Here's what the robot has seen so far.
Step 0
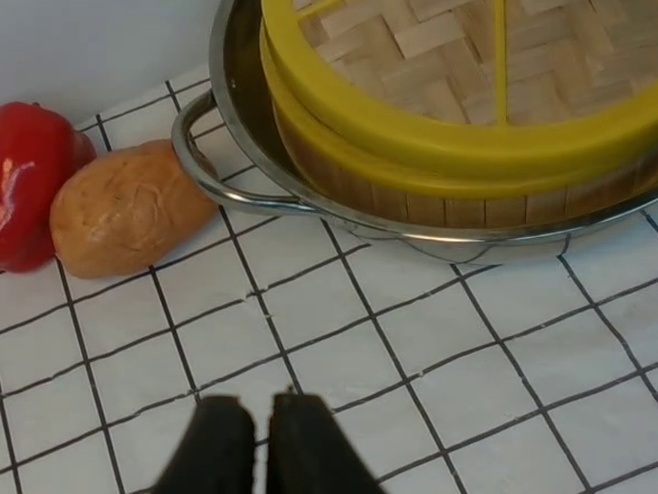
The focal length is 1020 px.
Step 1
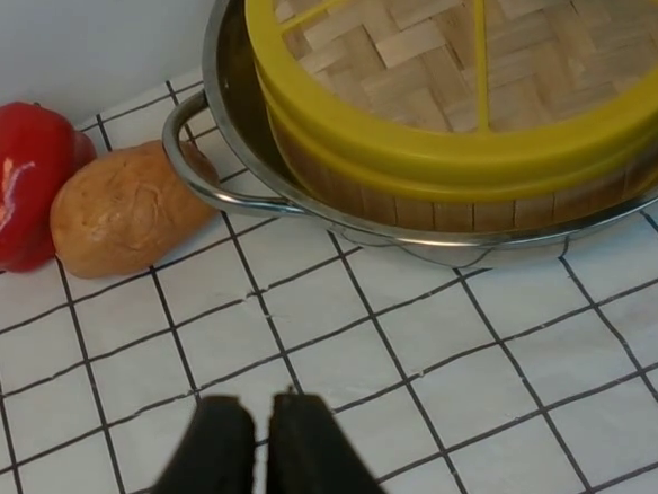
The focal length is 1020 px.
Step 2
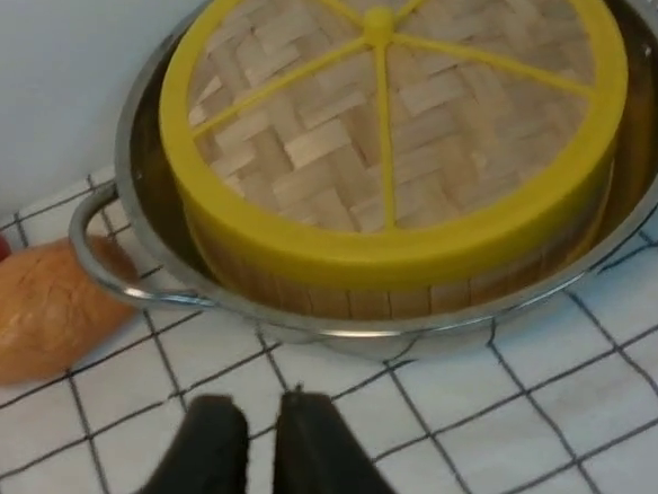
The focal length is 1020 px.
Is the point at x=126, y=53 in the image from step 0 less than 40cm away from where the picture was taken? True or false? False
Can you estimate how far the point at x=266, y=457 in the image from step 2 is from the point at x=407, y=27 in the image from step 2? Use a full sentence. Measured in 3D, the distance from the point at x=407, y=27 in the image from step 2 to the point at x=266, y=457 in the image from step 2 is 20.6cm.
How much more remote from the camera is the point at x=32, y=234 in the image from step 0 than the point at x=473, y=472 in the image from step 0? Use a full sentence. How much farther the point at x=32, y=234 in the image from step 0 is than the point at x=473, y=472 in the image from step 0 from the camera: 6.7cm.
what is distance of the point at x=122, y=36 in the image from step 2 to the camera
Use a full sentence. The photo places the point at x=122, y=36 in the image from step 2 at a depth of 54.3cm.
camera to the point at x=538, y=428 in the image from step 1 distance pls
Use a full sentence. The camera's distance to the point at x=538, y=428 in the image from step 1 comes out to 45.0cm.
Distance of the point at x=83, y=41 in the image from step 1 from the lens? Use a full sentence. The estimated depth of the point at x=83, y=41 in the image from step 1 from the camera is 56.0cm.
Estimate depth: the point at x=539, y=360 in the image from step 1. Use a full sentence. The point at x=539, y=360 in the image from step 1 lies at roughly 46.7cm from the camera.
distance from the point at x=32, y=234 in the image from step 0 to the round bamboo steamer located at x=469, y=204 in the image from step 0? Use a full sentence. The estimated distance from the round bamboo steamer located at x=469, y=204 in the image from step 0 to the point at x=32, y=234 in the image from step 0 is 22.0cm.
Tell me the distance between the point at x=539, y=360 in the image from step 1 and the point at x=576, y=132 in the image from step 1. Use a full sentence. As the crow flies, the point at x=539, y=360 in the image from step 1 to the point at x=576, y=132 in the image from step 1 is 10.4cm.
